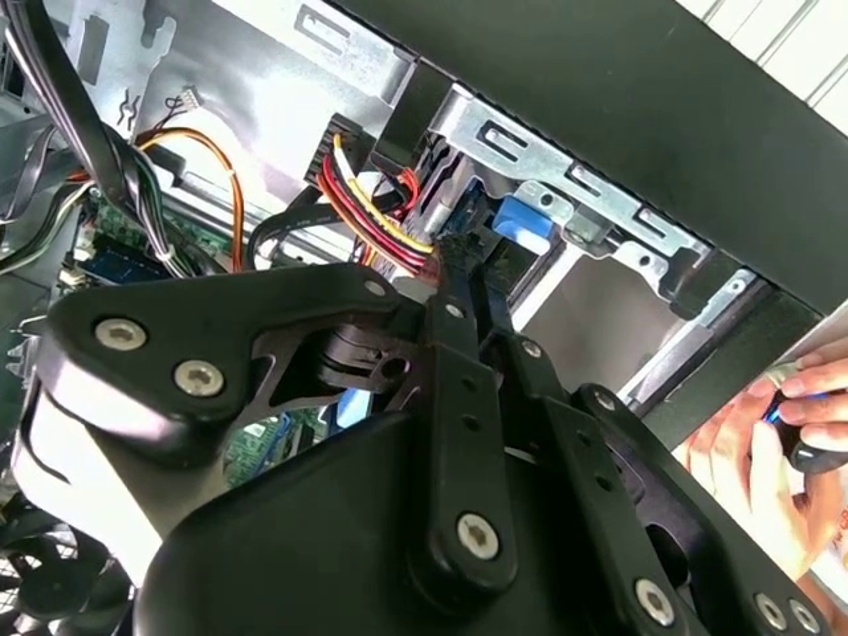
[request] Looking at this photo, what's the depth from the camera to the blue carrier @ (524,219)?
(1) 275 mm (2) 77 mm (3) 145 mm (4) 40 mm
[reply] 3
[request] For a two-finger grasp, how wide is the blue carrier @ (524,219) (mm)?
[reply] 10 mm
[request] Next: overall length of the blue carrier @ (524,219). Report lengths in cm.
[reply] 1.6 cm
